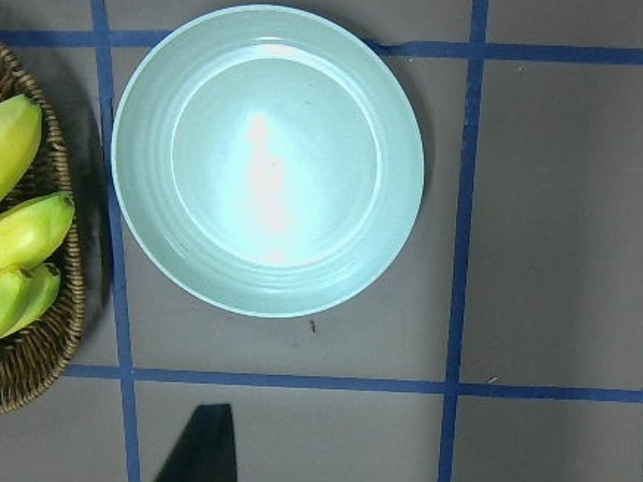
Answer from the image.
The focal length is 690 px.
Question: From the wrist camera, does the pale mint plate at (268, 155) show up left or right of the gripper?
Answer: left

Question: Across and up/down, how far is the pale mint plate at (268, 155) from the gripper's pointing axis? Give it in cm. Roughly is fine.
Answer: 10 centimetres left, 4 centimetres up

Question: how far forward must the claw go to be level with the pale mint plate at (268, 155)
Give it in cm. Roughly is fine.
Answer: 30 centimetres

